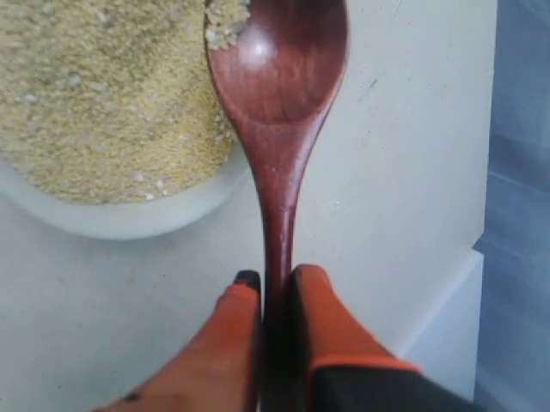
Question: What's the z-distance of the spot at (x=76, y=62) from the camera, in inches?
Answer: 5.1 inches

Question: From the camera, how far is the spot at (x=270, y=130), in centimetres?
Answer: 11.2 centimetres

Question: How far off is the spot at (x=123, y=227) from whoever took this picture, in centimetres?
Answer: 15.8 centimetres

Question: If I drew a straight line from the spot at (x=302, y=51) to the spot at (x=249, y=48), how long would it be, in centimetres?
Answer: 1.4 centimetres

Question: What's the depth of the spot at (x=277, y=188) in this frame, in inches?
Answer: 4.4 inches

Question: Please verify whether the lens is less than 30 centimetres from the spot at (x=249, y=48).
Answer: yes

